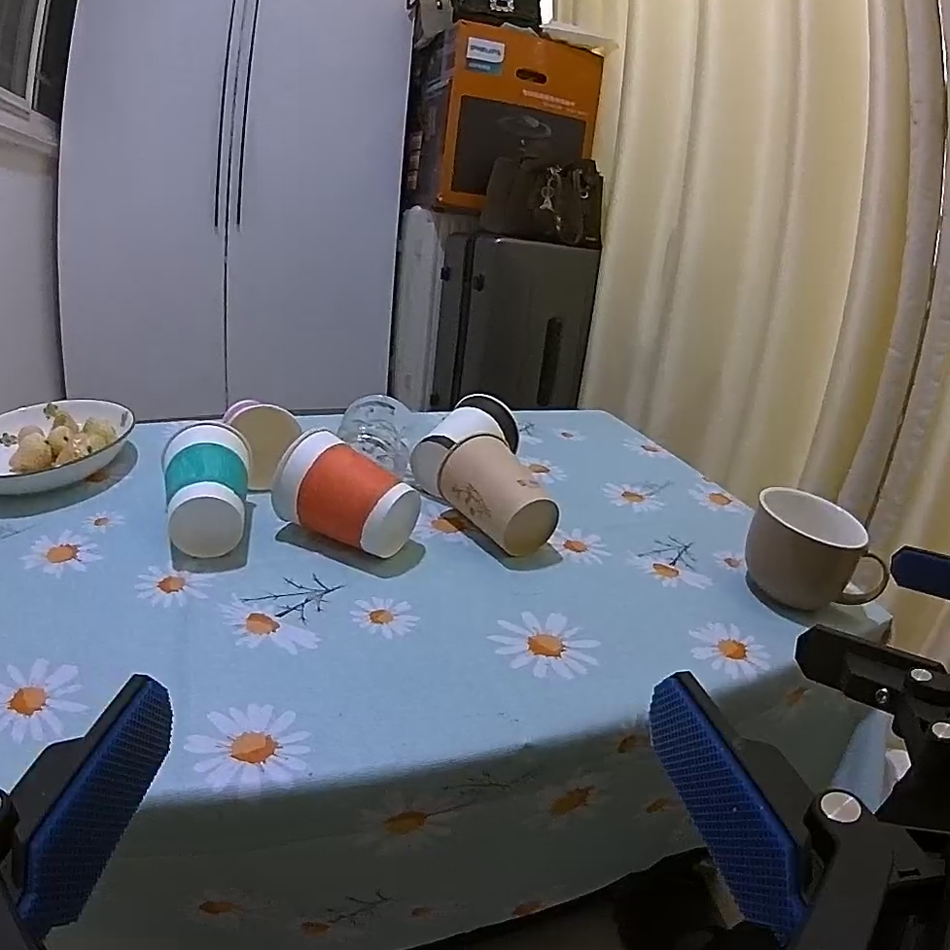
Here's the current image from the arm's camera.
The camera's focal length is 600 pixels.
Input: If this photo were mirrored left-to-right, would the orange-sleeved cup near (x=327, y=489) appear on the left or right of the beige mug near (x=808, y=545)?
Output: Right
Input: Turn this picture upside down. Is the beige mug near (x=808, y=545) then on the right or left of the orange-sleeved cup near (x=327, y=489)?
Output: Left
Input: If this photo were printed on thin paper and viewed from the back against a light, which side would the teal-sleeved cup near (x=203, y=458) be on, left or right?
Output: Right
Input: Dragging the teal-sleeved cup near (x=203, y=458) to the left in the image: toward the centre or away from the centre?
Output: Away from the centre
